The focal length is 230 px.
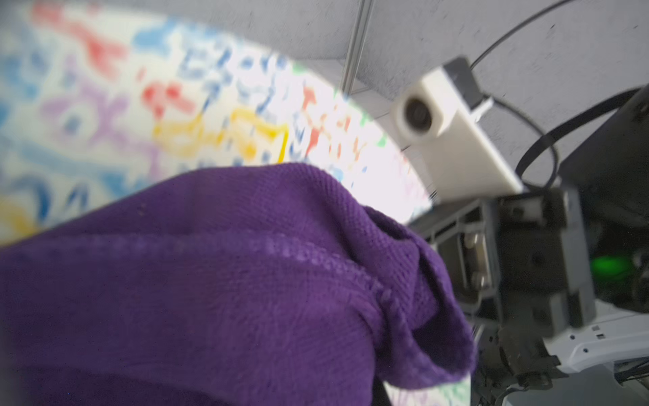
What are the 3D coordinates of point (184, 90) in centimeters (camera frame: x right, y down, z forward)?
(-4.4, -3.4, 6.8)

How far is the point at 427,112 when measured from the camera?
0.418ft

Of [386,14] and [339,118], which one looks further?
[386,14]

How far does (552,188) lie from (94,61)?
0.17 metres

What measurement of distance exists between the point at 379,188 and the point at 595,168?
0.13m

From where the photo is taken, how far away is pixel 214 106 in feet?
0.24

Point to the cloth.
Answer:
(245, 280)

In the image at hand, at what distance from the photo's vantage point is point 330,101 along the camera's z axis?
90mm

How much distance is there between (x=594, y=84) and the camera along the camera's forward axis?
0.43 metres

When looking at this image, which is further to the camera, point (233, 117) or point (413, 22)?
point (413, 22)

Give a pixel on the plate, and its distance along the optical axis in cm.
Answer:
(175,105), 6.7 cm

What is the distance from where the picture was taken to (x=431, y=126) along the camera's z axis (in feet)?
0.42

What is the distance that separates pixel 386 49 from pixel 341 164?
0.72 meters

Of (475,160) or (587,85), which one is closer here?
(475,160)

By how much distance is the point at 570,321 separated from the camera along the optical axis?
0.338ft

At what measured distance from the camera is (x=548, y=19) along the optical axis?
435mm

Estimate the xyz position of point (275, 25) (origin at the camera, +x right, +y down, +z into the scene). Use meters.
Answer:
(-0.128, -0.410, 0.535)

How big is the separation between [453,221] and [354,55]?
75.8 cm

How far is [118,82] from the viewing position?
57 mm
